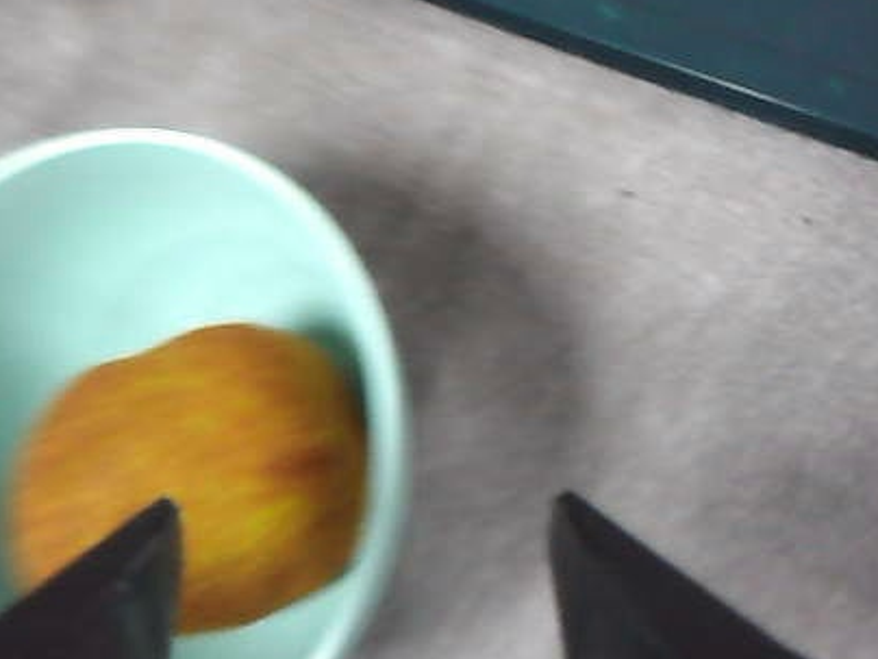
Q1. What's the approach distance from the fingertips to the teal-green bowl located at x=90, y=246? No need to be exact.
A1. 0.09 m

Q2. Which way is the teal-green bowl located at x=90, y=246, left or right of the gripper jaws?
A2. left

